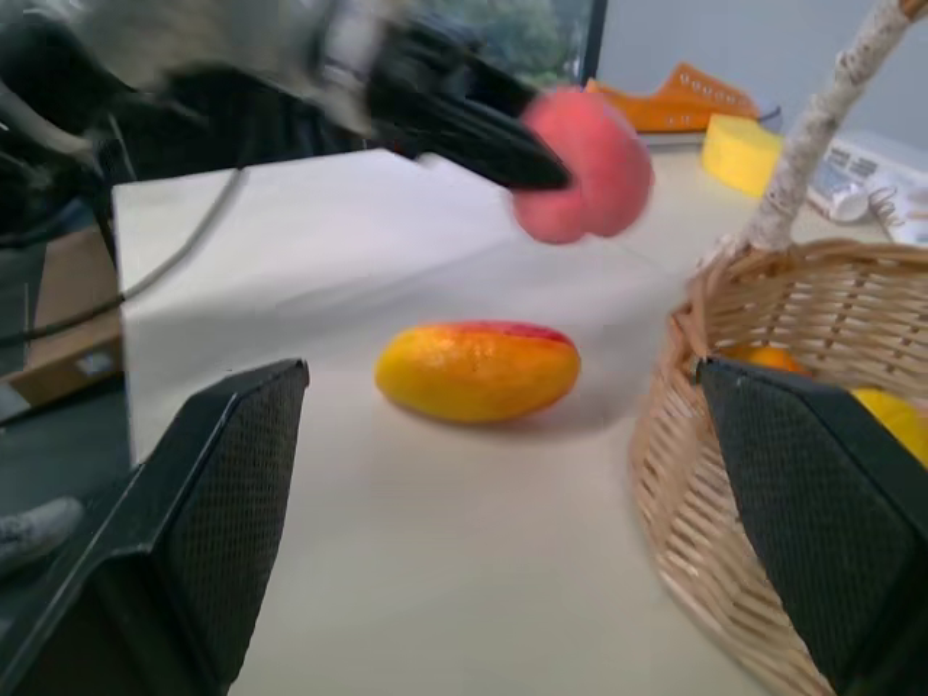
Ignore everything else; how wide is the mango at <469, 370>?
5.1 centimetres

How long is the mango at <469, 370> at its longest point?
10.4 centimetres

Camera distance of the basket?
29.7 centimetres

